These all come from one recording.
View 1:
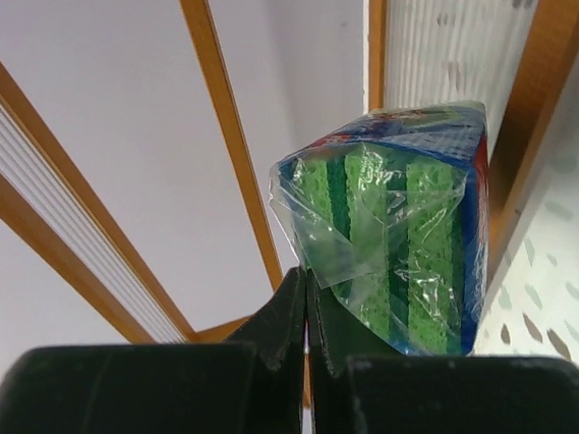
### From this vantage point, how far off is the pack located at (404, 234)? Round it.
12 centimeters

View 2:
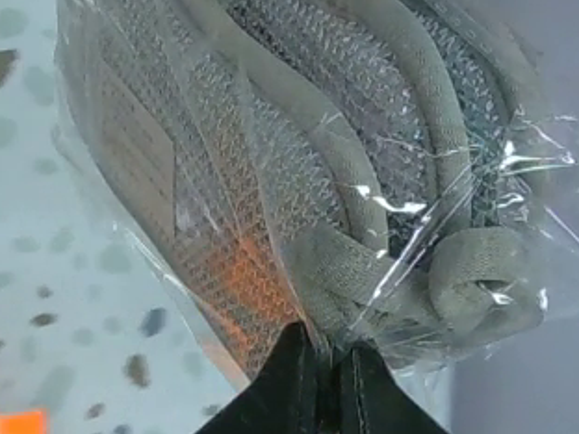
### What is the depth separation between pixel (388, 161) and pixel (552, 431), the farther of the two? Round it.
43 centimeters

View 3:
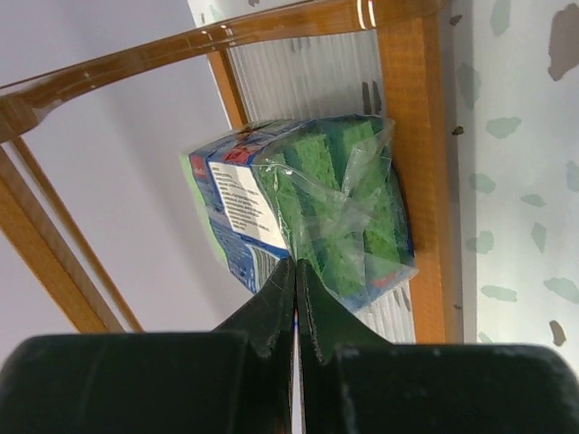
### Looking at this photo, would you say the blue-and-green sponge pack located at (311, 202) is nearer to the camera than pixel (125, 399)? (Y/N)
N

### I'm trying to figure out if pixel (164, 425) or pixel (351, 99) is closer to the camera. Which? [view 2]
pixel (351, 99)

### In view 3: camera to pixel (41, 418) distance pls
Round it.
3 centimeters

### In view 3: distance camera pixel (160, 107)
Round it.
37 centimeters

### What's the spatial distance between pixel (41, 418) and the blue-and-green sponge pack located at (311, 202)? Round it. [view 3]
11 centimeters

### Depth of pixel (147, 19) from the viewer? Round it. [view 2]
16 centimeters

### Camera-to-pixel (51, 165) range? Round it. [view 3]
34 centimeters

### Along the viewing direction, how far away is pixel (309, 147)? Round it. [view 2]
14 centimeters

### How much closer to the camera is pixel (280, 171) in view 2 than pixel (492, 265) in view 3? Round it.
4 centimeters

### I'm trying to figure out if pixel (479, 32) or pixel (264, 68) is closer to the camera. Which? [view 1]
pixel (479, 32)

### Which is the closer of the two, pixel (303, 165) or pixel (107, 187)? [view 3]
pixel (303, 165)

